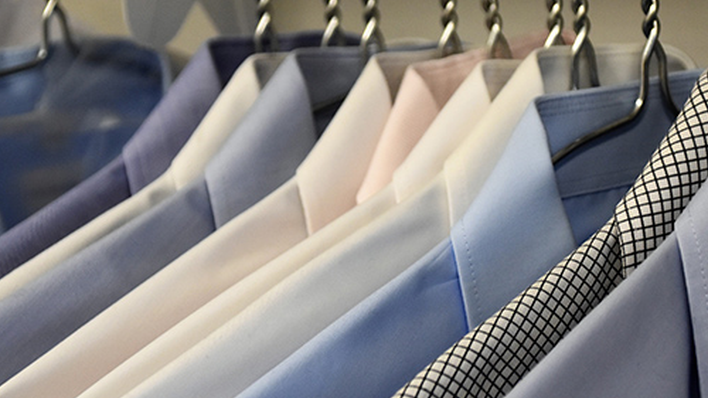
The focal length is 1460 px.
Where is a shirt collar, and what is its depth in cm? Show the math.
Pixel: (547, 184)
Edge pixels: (462, 292), (688, 71)
Size in the image = √((688 − 462)² + (292 − 71)²) = 316 px
Real size ≈ 13.0 cm
Depth = focal length × real size ÷ size in the image = 1460 × 13.0 ÷ 316 = 60.1 cm
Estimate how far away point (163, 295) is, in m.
0.619
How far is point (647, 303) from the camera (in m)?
0.515
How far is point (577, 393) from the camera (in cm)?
49.9
